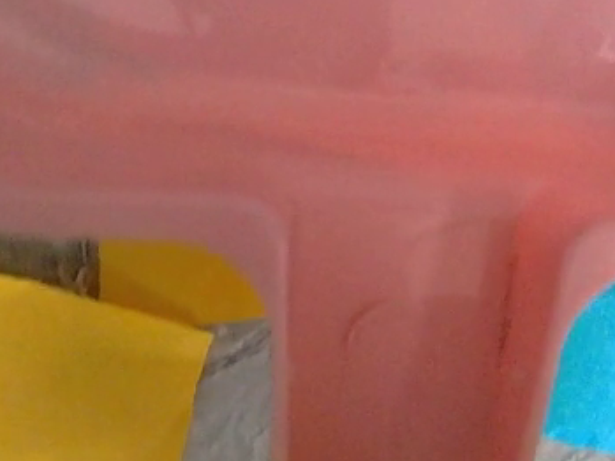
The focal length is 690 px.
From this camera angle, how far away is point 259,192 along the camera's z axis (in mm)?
72

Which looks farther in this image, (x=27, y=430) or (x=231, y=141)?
(x=27, y=430)

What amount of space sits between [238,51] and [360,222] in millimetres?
28

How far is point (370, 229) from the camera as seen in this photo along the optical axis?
0.229 ft

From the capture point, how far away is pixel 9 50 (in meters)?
0.081

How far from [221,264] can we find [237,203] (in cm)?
2.6

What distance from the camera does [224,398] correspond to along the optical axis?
0.342 ft

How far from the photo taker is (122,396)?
10.3cm

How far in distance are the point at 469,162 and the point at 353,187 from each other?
0.046 ft

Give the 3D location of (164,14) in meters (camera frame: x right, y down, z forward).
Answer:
(-0.017, -0.025, 0.082)

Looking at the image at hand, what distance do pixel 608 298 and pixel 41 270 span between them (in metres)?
0.080

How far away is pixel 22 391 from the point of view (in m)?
0.103

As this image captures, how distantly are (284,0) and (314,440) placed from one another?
5.0 centimetres

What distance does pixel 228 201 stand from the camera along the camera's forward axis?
0.071 m

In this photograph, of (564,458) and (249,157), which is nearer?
(249,157)

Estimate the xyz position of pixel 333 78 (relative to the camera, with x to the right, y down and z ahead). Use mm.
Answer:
(3, -18, 84)

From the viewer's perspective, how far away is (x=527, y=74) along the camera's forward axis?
83 millimetres

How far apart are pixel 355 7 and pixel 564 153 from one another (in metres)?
0.030

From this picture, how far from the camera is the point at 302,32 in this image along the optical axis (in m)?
0.082

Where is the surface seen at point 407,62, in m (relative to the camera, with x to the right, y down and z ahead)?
(0.012, -0.020, 0.083)

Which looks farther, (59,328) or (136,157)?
(59,328)
